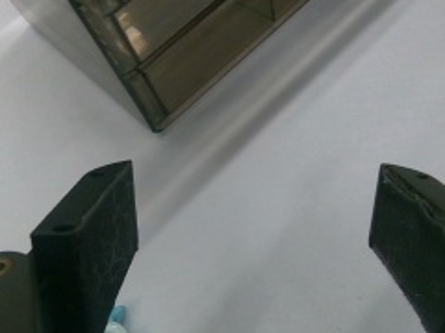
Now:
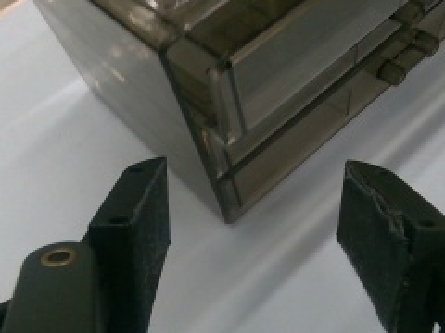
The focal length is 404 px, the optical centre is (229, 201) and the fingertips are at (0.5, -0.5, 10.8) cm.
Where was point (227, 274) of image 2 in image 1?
[155, 179]
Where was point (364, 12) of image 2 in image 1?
out of view
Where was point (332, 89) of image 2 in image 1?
out of view
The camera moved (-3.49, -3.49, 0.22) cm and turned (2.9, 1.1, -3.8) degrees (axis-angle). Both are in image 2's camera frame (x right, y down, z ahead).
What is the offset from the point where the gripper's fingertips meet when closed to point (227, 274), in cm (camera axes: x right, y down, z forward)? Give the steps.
Same point in image 1: (155, 179)
Lens distortion: small
Corrected for the turn = (155, 179) rotated by (-2.9, -1.1, 3.8) degrees = (148, 194)
Parallax in y = 194 - 274 = -80 px
Pixels from centre = 194 - 201 = -7 px
Depth = (focal length · move down - pixels from centre · move ahead) / parallax = (404 · (-3.49) - (-7) · 0.22) / (-80) = (-1409.96 - (-1.54)) / (-80) = -1408.42 / (-80) = 17.6 cm
Right of the camera = (x - centre x) · depth / focal length = (227 - 229) · 17.6 / 404 = -0.1 cm
Down from the camera = (y - centre y) · depth / focal length = (274 - 201) · 17.6 / 404 = 3.2 cm
From the fingertips = (right, down, depth) - fingertips = (-0.1, 3.2, 17.6) - (0.5, -0.5, 10.8) = (-0.6, 3.7, 6.8) cm
Is that point where the fingertips would close? no
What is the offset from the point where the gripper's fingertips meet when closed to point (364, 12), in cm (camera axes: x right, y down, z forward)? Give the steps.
Same point in image 1: out of view, so can't triangulate
Depth ≈ 13.5 cm
Right of the camera = (x - centre x) · depth / focal length = (364 - 229) · 13.5 / 404 = 4.5 cm
Down from the camera = (y - centre y) · depth / focal length = (12 - 201) · 13.5 / 404 = -6.3 cm
From the fingertips = (right, down, depth) - fingertips = (4.5, -6.3, 13.5) - (0.5, -0.5, 10.8) = (4.0, -5.8, 2.7) cm
Is that point where the fingertips would close? no
